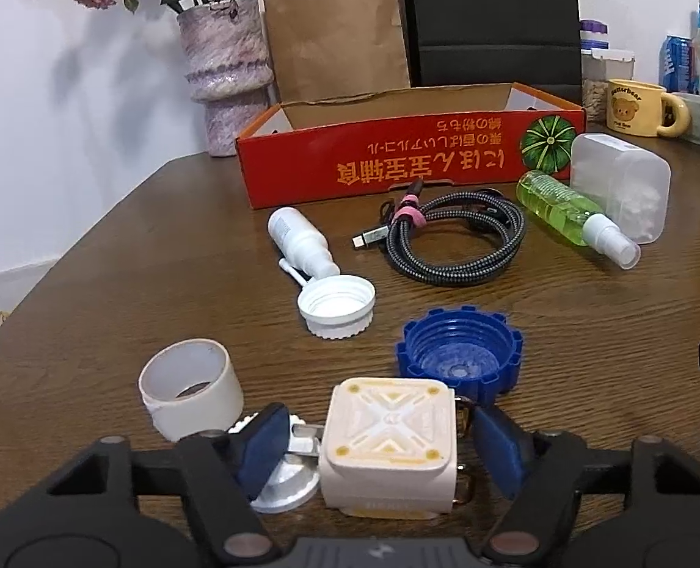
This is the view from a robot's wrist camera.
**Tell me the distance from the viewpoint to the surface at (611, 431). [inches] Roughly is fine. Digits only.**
6

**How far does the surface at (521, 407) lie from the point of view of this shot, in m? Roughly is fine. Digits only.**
0.18

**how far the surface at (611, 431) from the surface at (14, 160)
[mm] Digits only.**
1068

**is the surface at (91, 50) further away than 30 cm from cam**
yes

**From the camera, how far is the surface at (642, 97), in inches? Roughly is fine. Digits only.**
20

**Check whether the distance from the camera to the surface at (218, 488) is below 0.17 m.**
yes

